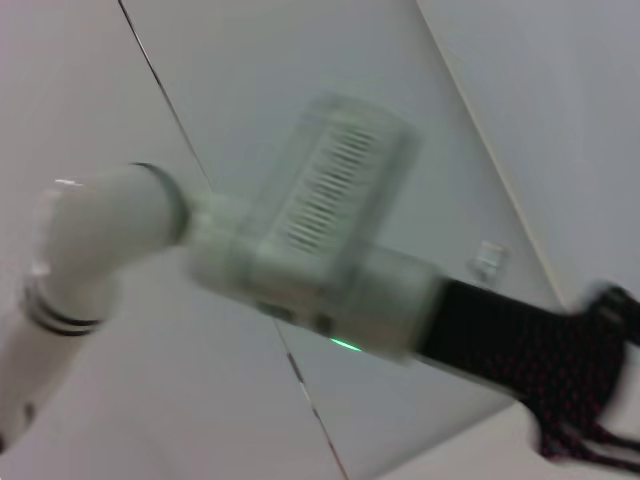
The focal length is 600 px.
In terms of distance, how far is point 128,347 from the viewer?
2.431 feet

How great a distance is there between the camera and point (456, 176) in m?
0.80

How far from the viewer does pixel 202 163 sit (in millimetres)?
771

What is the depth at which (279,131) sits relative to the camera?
0.78 meters

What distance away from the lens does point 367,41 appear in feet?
2.59

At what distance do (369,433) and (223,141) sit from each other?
1.355ft

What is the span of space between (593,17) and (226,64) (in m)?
0.43

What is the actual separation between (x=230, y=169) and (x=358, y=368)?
30.1 cm

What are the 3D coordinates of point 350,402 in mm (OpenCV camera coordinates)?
(30, 202, 762)

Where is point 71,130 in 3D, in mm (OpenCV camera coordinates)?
(-316, -137, 756)

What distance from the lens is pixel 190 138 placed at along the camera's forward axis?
770 millimetres

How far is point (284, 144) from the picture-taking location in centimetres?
78.2

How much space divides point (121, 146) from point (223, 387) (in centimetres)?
32.6

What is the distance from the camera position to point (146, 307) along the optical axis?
29.46 inches

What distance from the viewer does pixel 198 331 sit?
0.75 metres

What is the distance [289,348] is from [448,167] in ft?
1.03

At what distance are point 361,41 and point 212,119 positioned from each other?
0.715 feet

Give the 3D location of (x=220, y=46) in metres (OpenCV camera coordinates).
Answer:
(-0.136, -0.249, 0.778)
